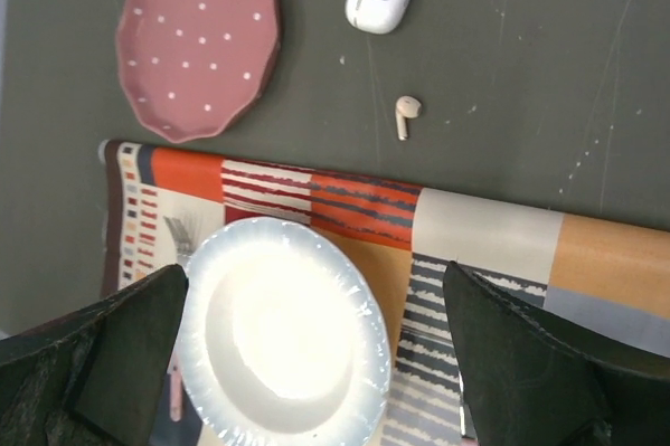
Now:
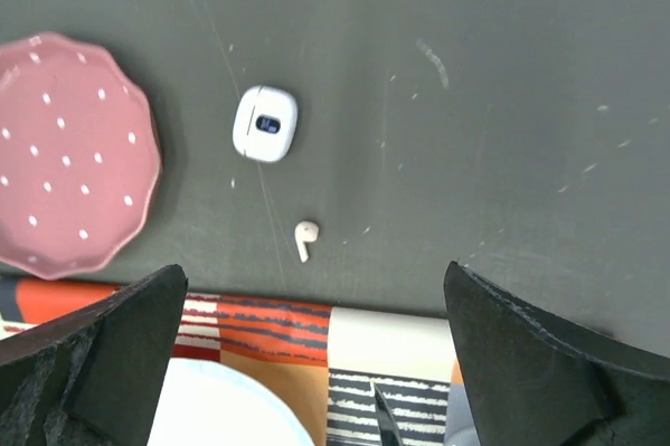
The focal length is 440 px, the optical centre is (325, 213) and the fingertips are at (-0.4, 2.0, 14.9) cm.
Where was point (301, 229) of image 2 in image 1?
[401, 103]
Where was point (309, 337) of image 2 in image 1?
[395, 213]
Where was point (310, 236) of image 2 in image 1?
[410, 112]
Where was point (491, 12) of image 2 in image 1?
out of view
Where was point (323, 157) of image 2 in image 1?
[435, 29]
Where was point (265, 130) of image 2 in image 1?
out of view
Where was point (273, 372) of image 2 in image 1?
[356, 250]
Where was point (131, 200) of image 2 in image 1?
[249, 76]
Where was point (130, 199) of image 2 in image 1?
[248, 75]
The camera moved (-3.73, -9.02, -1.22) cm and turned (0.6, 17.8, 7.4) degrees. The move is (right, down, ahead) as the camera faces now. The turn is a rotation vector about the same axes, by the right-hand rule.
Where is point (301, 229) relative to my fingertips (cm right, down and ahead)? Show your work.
Match in image 1: (401, 103)
Lens distortion: small
Corrected for the turn = (401, 103) rotated by (-0.6, -17.8, -7.4) degrees = (249, 108)
Shift in y = 108 − 229 = -121 px
Pixels from centre = 108 − 213 = -105 px
Depth = (focal length × move down − pixels from centre × move ahead) / shift = (440 × (-9.02) − (-105) × (-1.22)) / (-121) = (-3968.8 − 128.1) / (-121) = -4096.9 / (-121) = 33.9 cm
Right of the camera = (x − centre x) × depth / focal length = (301 − 325) × 33.9 / 440 = -1.8 cm
Down from the camera = (y − centre y) × depth / focal length = (229 − 213) × 33.9 / 440 = 1.2 cm
Offset = (right, down, depth) − fingertips = (-1.8, 1.2, 33.9) − (-0.4, 2.0, 14.9) = (-1.4, -0.8, 19.0) cm
Between the fingers? no
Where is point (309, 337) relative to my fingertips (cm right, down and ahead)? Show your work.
Match in image 1: (395, 213)
Lens distortion: small
Corrected for the turn = (395, 213) rotated by (-0.6, -17.8, -7.4) degrees = (257, 218)
Shift in y = 218 − 337 = -119 px
Pixels from centre = 218 − 213 = 5 px
Depth = (focal length × move down − pixels from centre × move ahead) / shift = (440 × (-9.02) − 5 × (-1.22)) / (-119) = (-3968.8 − (-6.1)) / (-119) = -3962.7 / (-119) = 33.3 cm
Right of the camera = (x − centre x) × depth / focal length = (309 − 325) × 33.3 / 440 = -1.2 cm
Down from the camera = (y − centre y) × depth / focal length = (337 − 213) × 33.3 / 440 = 9.4 cm
Offset = (right, down, depth) − fingertips = (-1.2, 9.4, 33.3) − (-0.4, 2.0, 14.9) = (-0.8, 7.4, 18.4) cm
Between the fingers? no
